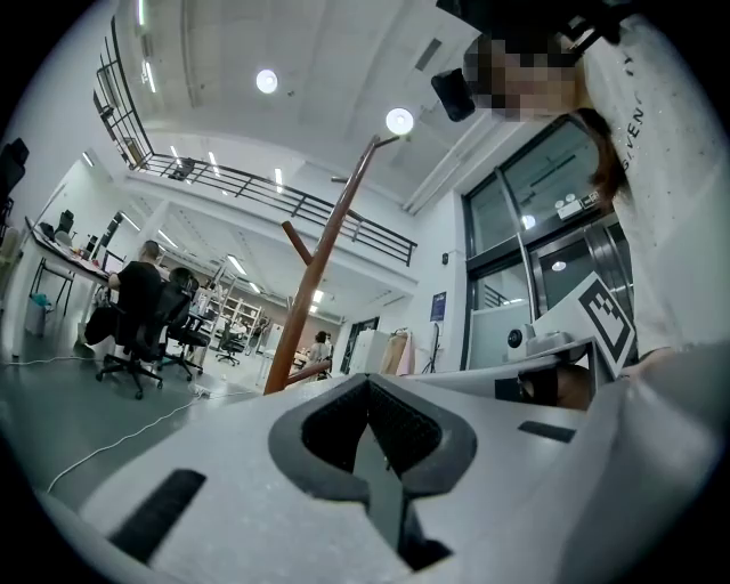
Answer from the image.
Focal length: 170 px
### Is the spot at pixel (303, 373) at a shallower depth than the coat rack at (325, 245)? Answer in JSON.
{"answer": true}

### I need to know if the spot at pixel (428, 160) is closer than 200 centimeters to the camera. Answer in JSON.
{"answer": false}

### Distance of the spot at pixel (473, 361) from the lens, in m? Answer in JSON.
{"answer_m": 1.996}

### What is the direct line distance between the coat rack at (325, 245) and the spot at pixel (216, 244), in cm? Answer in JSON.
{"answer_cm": 497.5}

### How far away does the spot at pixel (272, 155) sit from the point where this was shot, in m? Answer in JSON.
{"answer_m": 3.308}

